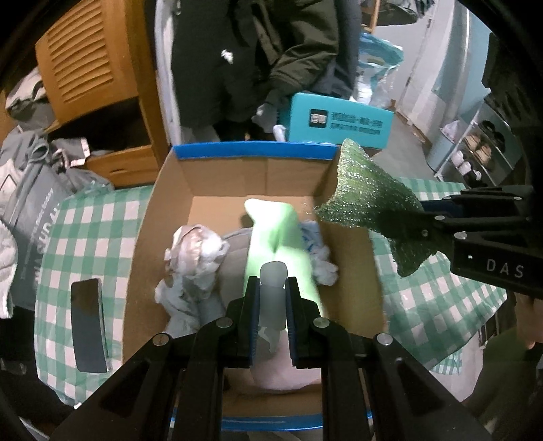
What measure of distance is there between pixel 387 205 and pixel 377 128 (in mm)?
558

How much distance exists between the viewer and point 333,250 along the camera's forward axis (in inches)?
10.72

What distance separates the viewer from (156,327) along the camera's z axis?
0.624 ft

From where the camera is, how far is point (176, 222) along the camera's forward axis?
0.888 ft

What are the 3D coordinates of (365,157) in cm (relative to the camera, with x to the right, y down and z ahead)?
(6.0, -4.5, 11.6)

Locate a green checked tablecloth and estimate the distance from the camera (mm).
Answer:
(102, 217), 300 mm

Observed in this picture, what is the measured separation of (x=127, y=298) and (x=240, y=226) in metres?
0.198

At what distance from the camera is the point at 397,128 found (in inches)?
53.27

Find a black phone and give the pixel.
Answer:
(87,322)

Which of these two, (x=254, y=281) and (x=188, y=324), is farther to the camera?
(x=188, y=324)

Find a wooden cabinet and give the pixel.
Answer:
[88,61]

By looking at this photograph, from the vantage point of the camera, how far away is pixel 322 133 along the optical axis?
507mm

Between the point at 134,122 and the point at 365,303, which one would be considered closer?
the point at 365,303

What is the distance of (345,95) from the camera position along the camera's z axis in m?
0.464

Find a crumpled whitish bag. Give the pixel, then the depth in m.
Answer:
[193,248], 0.209 m

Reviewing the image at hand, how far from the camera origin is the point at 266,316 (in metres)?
0.117

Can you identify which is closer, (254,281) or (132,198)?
(254,281)

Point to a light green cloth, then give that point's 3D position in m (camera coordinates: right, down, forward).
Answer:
[272,221], at (0.002, -0.009, 0.237)

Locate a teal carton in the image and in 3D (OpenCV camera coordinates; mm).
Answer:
(339, 122), at (189, -289, 491)

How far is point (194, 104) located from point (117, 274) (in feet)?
1.395

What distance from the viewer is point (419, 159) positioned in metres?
1.156

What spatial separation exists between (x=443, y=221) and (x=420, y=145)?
1.775 metres

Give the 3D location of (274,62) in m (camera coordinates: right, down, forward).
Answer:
(0.011, -0.458, 0.439)
